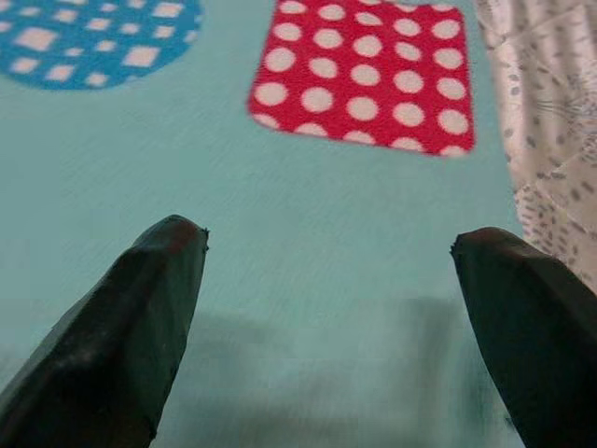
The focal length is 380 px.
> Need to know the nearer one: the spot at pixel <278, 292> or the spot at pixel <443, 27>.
the spot at pixel <278, 292>
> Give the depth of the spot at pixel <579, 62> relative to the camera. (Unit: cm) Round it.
27 centimetres
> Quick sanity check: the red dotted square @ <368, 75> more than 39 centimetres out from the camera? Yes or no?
no
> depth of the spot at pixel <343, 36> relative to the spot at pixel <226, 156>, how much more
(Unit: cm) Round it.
6 centimetres
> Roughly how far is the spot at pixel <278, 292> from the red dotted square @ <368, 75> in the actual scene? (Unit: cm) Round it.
16 centimetres
